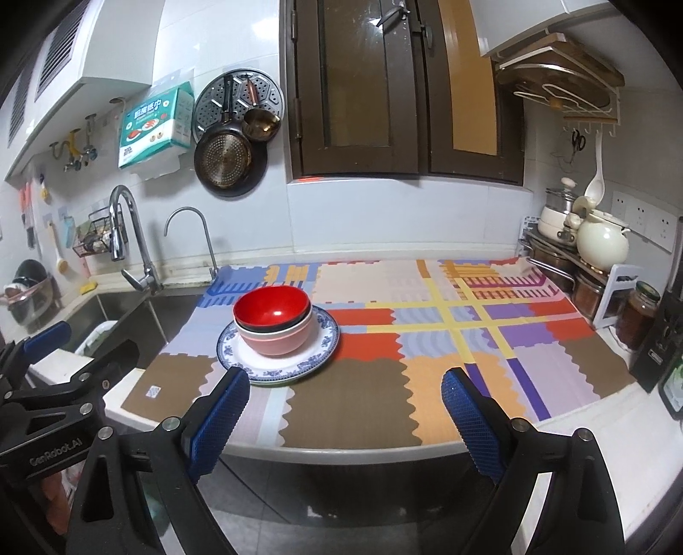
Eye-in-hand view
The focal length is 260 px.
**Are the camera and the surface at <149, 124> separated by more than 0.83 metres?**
No.

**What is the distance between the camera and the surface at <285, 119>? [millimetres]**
Around 588 millimetres.

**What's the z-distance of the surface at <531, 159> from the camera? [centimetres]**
Around 61 centimetres.

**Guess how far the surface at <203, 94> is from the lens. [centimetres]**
Around 50 centimetres.

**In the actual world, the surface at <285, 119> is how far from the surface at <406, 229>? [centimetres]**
Around 46 centimetres.

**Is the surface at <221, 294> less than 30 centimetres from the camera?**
No.

